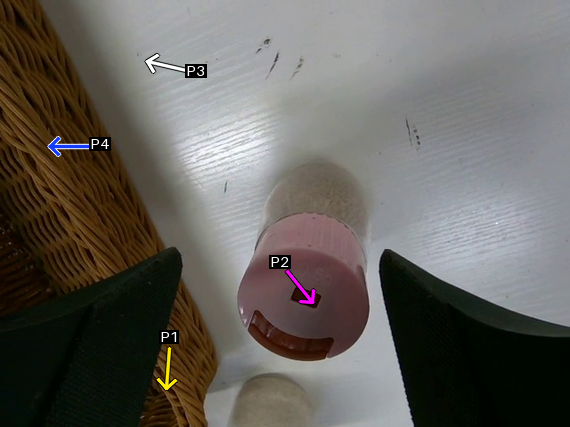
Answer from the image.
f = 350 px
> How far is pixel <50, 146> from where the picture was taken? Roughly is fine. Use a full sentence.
The z-distance from the camera to pixel <50, 146> is 17 centimeters.
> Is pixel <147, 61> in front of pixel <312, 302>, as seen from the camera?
no
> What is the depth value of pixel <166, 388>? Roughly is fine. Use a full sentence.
The estimated depth of pixel <166, 388> from the camera is 20 centimeters.
